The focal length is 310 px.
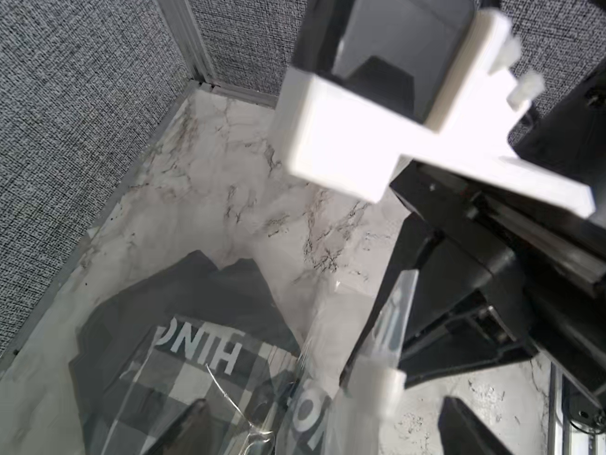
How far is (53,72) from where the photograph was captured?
1.632ft

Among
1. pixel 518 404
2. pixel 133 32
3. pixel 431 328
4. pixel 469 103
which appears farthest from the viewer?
pixel 133 32

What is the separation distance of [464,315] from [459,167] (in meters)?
0.056

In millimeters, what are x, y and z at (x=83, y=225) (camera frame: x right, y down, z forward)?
(-348, -1, 520)

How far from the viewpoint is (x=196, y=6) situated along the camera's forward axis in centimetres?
56.8

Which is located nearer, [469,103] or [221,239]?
[469,103]

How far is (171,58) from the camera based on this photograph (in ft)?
2.131

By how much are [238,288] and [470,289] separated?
0.385m

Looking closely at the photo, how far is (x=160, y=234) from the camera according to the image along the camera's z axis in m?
0.505

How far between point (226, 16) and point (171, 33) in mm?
147

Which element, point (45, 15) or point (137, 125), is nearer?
point (45, 15)

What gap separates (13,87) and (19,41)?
58mm

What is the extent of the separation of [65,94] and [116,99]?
0.270 feet

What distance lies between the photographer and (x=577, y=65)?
16.33 inches

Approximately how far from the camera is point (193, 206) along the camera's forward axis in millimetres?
523

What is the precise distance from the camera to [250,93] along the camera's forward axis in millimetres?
651

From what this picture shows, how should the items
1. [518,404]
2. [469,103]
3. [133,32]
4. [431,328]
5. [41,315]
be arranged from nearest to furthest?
[469,103] → [431,328] → [518,404] → [41,315] → [133,32]

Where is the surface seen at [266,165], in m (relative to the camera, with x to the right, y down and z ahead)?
(-0.061, -0.099, 0.548)

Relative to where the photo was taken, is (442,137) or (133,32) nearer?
(442,137)

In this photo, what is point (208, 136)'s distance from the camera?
0.583 metres

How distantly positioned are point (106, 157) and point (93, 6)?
0.716 feet

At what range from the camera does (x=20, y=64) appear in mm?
459

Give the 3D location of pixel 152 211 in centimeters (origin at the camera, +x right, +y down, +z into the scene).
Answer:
(-24.2, -2.2, 52.3)
